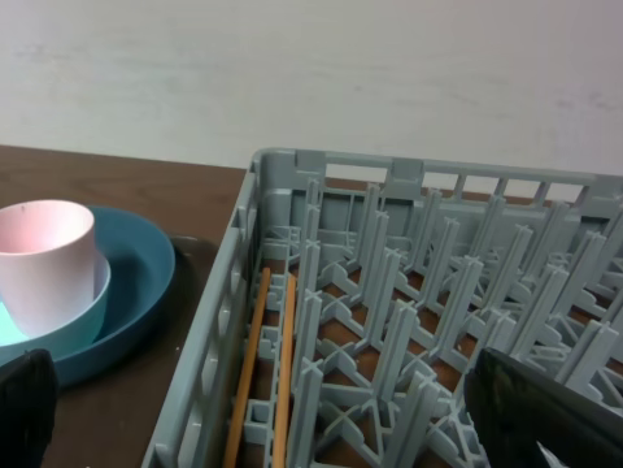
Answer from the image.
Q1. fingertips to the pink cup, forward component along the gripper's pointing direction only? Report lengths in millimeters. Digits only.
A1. 210

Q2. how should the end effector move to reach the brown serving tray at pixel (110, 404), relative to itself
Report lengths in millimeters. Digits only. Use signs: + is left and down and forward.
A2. (95, 144, 129)

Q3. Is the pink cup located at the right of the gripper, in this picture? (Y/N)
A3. N

